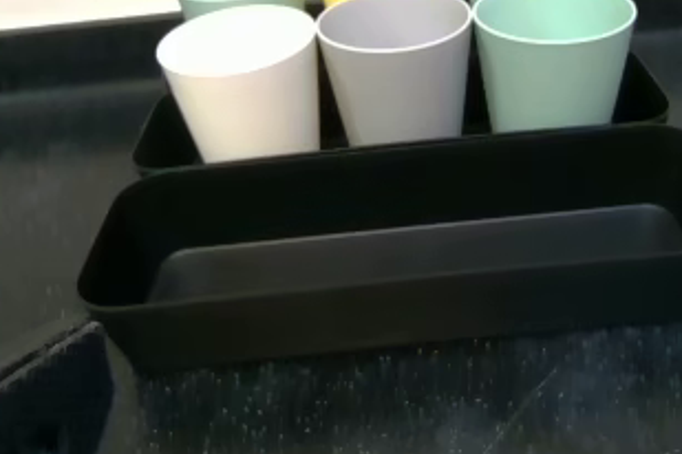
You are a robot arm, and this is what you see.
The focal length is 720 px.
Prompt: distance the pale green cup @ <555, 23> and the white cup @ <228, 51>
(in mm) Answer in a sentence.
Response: From the pale green cup @ <555, 23> to the white cup @ <228, 51> it is 171 millimeters.

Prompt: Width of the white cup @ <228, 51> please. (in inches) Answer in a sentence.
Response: From the image, the width of the white cup @ <228, 51> is estimated at 2.6 inches.

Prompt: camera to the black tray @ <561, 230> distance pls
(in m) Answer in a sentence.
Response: In camera coordinates, the black tray @ <561, 230> has a depth of 0.342 meters.

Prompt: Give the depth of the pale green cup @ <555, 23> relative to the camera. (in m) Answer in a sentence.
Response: Relative to the camera, the pale green cup @ <555, 23> sits at a depth of 0.376 meters.

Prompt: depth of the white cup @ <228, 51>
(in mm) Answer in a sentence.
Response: The white cup @ <228, 51> sits 371 millimeters from the camera.

